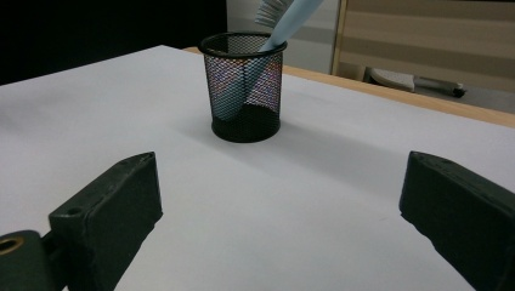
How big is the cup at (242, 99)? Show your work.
Real span: about 12.6 cm
Endpoints: (242, 32), (242, 142)
Apparent span = 142 - 32 = 110 px
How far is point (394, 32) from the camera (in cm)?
122.0
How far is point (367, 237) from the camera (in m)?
0.188
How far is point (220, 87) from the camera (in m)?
0.263
